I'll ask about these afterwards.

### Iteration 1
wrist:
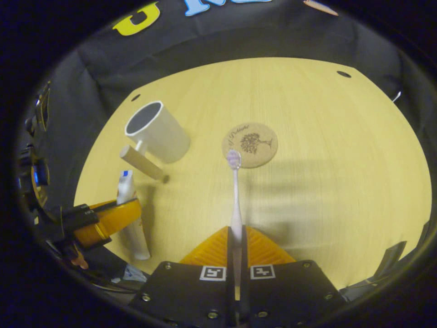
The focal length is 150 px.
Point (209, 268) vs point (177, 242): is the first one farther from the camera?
No

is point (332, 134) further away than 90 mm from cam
Yes

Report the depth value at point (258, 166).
199 mm, roughly.

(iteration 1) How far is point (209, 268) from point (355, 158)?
It's about 253 mm.


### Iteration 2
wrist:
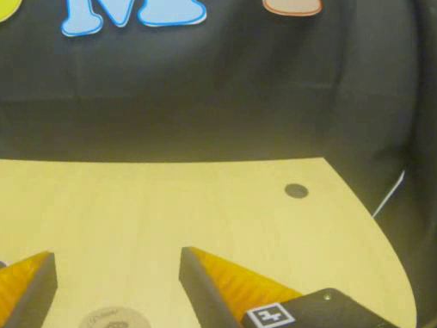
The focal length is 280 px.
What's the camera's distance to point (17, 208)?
About 474 mm.

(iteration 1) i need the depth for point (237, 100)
I'd estimate 294 mm.

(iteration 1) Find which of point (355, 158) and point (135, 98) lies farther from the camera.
My answer is point (135, 98).

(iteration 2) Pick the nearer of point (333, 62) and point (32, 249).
Point (32, 249) is nearer the lens.

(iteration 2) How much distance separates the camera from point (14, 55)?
That's 548 mm.

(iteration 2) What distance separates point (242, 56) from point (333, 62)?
~237 mm

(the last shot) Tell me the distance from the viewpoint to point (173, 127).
Maybe 673 mm.

